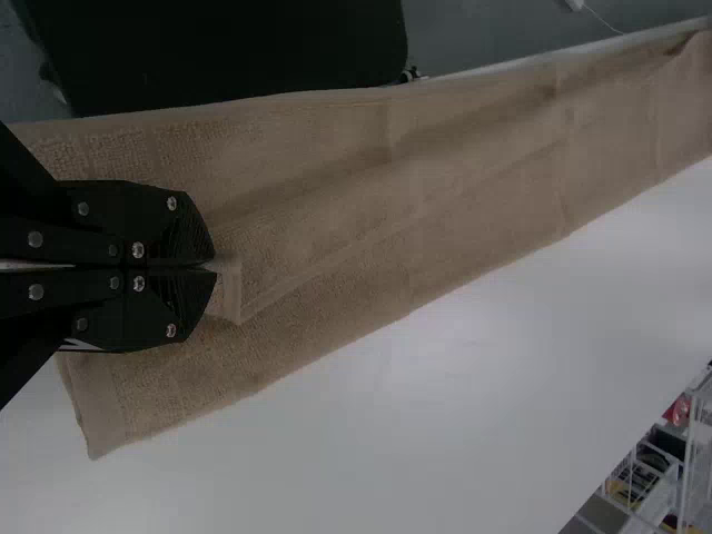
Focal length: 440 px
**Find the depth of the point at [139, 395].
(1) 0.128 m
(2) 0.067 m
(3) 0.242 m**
3

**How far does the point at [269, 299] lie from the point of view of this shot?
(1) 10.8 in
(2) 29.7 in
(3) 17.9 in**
1

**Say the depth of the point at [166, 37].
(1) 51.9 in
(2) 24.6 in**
2

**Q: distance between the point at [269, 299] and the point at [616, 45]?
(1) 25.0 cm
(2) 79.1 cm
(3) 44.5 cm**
3

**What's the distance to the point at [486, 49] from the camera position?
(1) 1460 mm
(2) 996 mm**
1

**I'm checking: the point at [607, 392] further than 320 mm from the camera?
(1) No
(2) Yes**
2

